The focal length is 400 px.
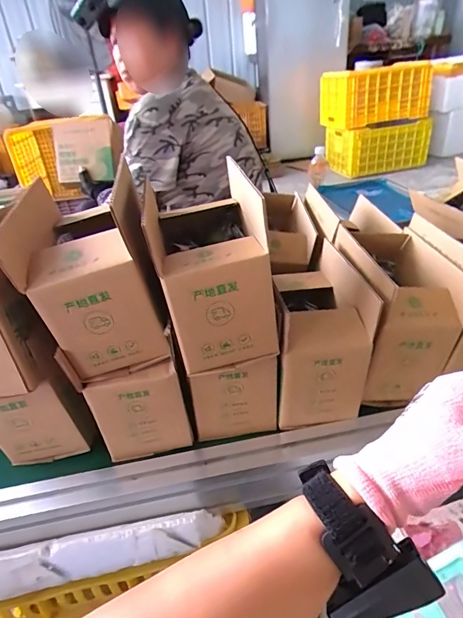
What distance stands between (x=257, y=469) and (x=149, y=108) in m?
0.90

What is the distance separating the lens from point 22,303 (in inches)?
15.56

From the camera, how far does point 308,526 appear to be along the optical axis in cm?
23.6

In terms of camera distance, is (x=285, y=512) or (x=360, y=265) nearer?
(x=285, y=512)

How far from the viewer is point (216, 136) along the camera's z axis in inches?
40.23

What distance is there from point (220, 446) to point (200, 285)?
0.748 feet

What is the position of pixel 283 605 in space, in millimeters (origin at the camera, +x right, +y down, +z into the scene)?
(28, 161, 218)

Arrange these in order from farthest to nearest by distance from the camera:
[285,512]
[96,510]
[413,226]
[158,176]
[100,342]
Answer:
[158,176], [413,226], [96,510], [100,342], [285,512]

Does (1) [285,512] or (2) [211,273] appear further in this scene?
(2) [211,273]

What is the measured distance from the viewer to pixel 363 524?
22.8 cm

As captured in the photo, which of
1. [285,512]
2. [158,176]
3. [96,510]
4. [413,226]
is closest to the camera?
[285,512]

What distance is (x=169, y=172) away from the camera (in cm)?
100.5

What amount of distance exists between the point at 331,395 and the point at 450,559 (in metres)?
0.19

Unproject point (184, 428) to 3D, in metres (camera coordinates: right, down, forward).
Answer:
(-0.057, 0.145, 0.487)

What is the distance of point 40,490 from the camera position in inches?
18.40

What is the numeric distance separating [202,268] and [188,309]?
4.3 cm

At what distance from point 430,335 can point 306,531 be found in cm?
31.2

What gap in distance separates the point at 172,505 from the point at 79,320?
9.74 inches

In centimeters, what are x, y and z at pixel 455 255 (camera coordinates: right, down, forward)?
(27.2, -6.5, 48.8)

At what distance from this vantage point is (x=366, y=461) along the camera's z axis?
0.25 metres

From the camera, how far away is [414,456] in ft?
0.76

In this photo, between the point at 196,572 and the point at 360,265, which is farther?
the point at 360,265

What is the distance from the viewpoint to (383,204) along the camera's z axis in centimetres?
121.4
